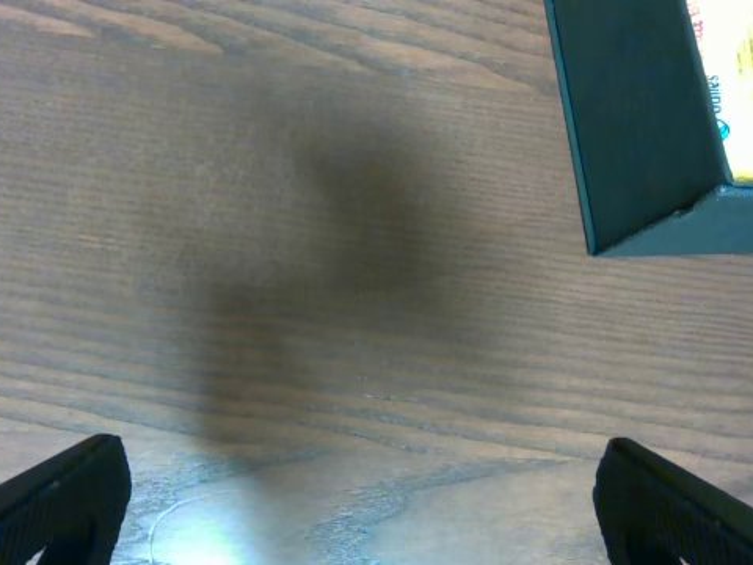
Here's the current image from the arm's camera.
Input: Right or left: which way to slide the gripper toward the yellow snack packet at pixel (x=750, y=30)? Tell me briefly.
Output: Right.
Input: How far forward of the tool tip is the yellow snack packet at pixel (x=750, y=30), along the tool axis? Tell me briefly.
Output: Approximately 14.6 centimeters.
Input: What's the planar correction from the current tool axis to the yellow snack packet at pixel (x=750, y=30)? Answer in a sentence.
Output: It's 15.1 centimeters right and 7.4 centimeters up in the gripper's frame.
